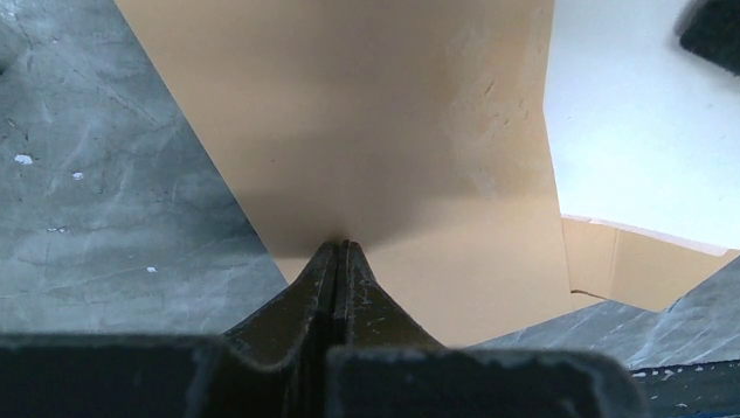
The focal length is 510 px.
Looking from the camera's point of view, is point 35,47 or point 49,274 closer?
point 35,47

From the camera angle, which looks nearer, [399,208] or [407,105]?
[407,105]

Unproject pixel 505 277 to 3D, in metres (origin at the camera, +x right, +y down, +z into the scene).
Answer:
(0.048, 0.024, 0.179)

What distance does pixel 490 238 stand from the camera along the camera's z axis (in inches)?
6.41

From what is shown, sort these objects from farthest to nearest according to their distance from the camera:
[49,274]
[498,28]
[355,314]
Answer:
[49,274] > [498,28] > [355,314]

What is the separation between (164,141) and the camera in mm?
116

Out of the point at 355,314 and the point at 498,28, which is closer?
the point at 355,314

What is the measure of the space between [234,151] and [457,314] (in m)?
0.110

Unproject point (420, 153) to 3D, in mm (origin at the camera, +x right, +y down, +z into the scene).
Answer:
(13, -15, 132)

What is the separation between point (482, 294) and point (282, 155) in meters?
0.098

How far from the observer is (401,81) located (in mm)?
116

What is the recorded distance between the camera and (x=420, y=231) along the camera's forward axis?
15.3 cm

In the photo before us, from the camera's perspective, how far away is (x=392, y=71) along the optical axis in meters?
0.114

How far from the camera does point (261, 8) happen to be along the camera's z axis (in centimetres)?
9.8

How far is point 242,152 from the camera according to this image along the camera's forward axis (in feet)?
0.396

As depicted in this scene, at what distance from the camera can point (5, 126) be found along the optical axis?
104 millimetres

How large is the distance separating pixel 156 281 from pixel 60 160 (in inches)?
1.84

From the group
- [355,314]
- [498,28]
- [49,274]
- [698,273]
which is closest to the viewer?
[355,314]

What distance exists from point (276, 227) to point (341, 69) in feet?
0.165

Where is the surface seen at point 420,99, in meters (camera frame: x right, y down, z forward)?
(0.012, -0.026, 0.120)

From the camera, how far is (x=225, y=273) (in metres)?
0.149

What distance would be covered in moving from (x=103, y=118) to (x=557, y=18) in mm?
103

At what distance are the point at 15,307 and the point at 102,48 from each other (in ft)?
0.283
